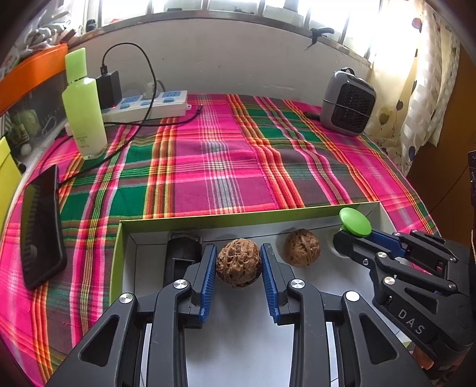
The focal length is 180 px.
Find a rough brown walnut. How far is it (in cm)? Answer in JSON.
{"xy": [239, 261], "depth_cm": 10.3}
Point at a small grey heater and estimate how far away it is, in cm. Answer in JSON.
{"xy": [348, 102], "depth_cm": 27.2}
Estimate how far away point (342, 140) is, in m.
0.310
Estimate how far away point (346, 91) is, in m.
0.256
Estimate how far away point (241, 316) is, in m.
0.111
